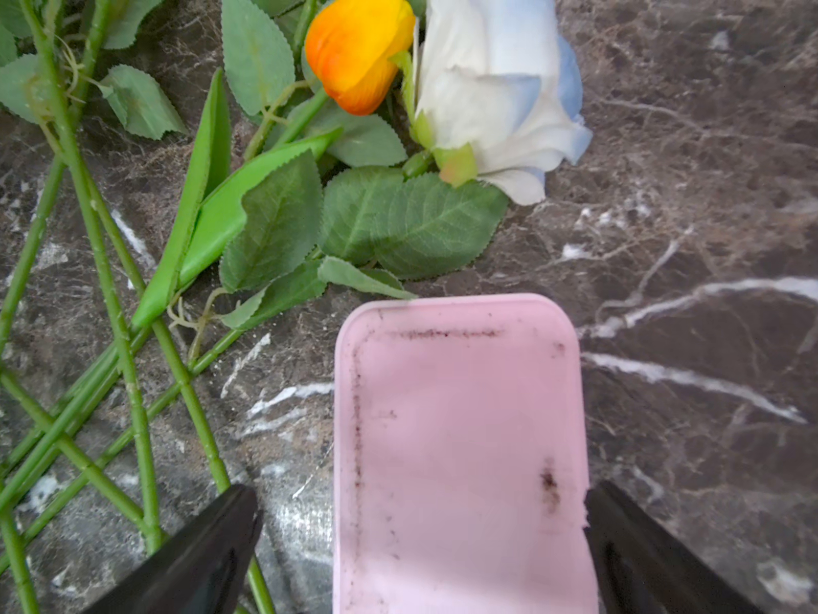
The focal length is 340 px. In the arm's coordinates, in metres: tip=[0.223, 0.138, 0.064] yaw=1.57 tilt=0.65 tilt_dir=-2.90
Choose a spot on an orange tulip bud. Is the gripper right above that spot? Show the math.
Orange tulip bud: pixel (359, 33)
Spot straight below the gripper: (431, 473)
Offset right in the image ~ -0.024 m
Offset up in the image ~ 0.151 m
Image right, in the arm's axes = (cos(yaw), sin(yaw)) = (cos(1.57), sin(1.57)) = (0.001, 1.000)
Image up, in the arm's axes = (-sin(yaw), cos(yaw)) = (-1.000, 0.001)
Move = offset right * image right + offset up * image up = -0.024 * (0.001, 1.000) + 0.151 * (-1.000, 0.001) = (-0.151, -0.024) m
Target = tip + move = (0.223, 0.138) + (-0.151, -0.024) = (0.072, 0.114) m
Length of the move = sqrt((-0.151)**2 + (-0.024)**2) = 0.153 m
Lined up (within 0.02 m)? 0.153 >= 0.02, so no
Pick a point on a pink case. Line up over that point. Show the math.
Pink case: pixel (461, 474)
Spot straight below the gripper: (431, 473)
Offset right in the image ~ 0.011 m
Offset up in the image ~ 0.000 m
Image right, in the arm's axes = (cos(yaw), sin(yaw)) = (cos(1.57), sin(1.57)) = (0.001, 1.000)
Image up, in the arm's axes = (-sin(yaw), cos(yaw)) = (-1.000, 0.001)
Move = offset right * image right + offset up * image up = 0.011 * (0.001, 1.000) + 0.000 * (-1.000, 0.001) = (0.000, 0.011) m
Target = tip + move = (0.223, 0.138) + (0.000, 0.011) = (0.223, 0.149) m
Length of the move = sqrt(0.000**2 + 0.011**2) = 0.011 m
Lined up before the move (within 0.02 m)? 0.011 < 0.02, so yes
